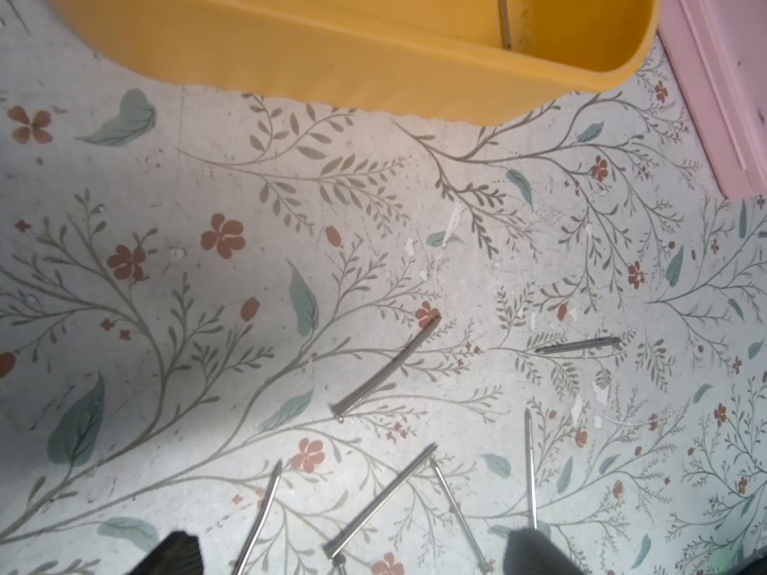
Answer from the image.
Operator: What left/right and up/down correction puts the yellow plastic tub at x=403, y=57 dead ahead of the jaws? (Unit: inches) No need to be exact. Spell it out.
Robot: One inch right, then four inches up
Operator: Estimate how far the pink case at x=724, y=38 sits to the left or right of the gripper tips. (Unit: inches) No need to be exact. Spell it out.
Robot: Ten inches right
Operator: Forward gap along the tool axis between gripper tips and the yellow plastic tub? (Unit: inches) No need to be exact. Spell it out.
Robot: Three inches
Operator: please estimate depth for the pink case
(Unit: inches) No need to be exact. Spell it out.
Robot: Ten inches
